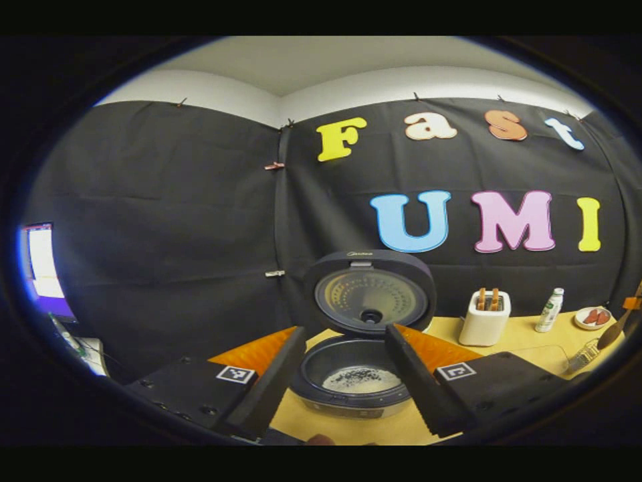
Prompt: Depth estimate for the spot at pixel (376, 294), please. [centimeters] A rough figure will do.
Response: 36 cm

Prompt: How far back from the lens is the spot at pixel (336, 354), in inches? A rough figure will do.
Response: 15 in

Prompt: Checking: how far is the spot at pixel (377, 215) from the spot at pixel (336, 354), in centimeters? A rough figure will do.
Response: 68 cm

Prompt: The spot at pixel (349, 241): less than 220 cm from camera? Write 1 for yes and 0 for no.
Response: 1

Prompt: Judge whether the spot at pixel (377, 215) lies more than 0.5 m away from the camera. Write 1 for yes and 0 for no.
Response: 1

